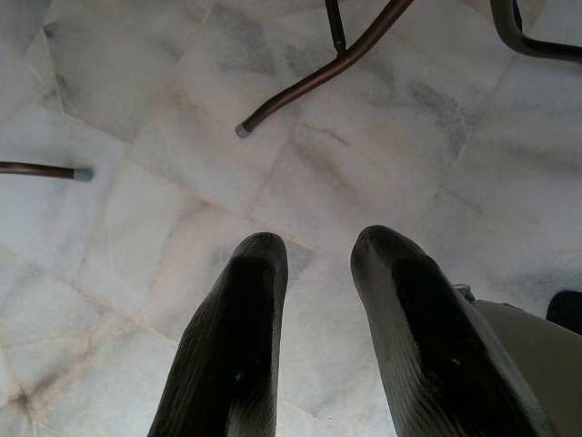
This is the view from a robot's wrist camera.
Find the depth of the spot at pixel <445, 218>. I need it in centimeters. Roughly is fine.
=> 64 centimeters
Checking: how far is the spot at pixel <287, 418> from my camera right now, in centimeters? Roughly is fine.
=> 63 centimeters
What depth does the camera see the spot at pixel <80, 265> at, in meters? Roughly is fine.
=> 0.72 meters
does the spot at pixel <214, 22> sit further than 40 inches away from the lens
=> nope
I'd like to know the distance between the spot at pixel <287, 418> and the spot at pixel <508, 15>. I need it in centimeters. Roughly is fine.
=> 67 centimeters
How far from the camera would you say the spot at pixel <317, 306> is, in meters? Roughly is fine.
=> 0.65 meters
